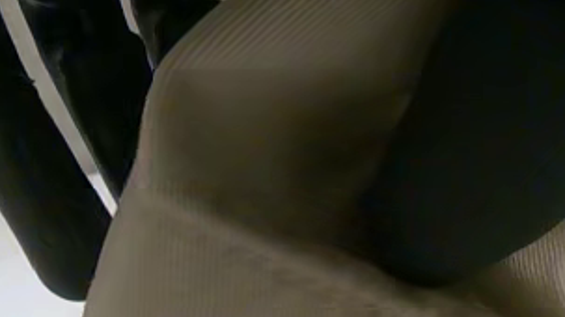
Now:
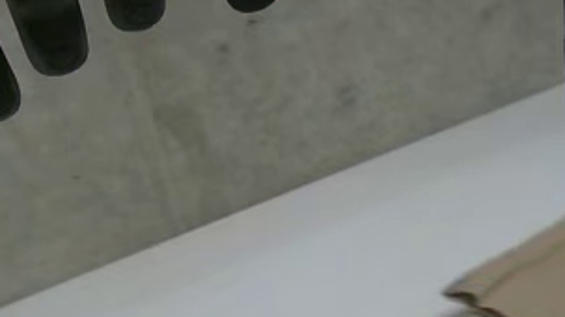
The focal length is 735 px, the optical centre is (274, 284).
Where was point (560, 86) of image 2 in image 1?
hidden
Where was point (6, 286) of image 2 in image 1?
out of view
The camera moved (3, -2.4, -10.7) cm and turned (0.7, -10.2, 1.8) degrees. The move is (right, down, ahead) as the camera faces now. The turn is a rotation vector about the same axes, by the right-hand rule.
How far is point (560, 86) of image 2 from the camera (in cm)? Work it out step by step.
In image 1: hidden, so can't triangulate
Estimated depth ≈ 86.9 cm
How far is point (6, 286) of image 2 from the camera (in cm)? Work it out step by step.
In image 1: out of view, so can't triangulate
Estimated depth ≈ 66.1 cm
